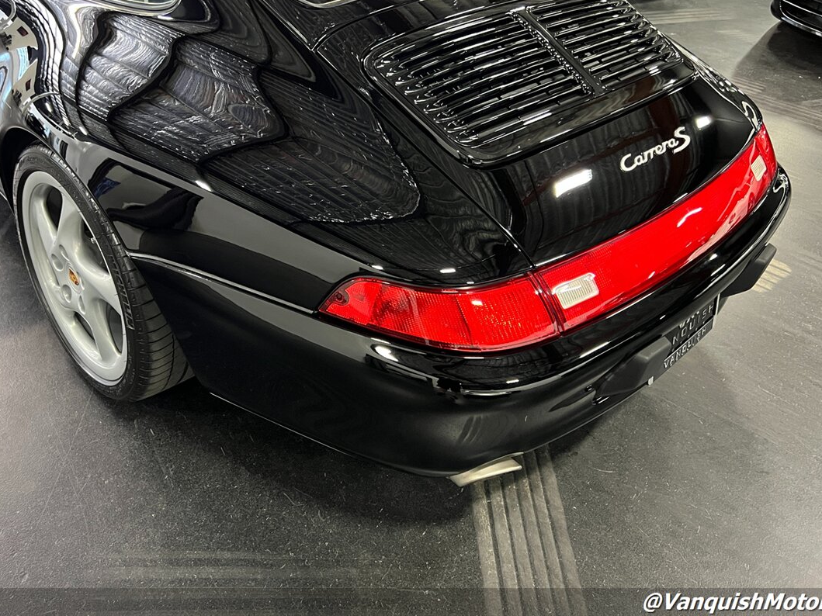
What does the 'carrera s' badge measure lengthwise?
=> About 0.18m.
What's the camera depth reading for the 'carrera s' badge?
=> It's about 2.54m away.
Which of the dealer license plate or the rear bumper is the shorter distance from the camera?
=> Looks like the rear bumper.
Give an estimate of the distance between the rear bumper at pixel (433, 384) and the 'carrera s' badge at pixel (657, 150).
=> Just about 0.82m.
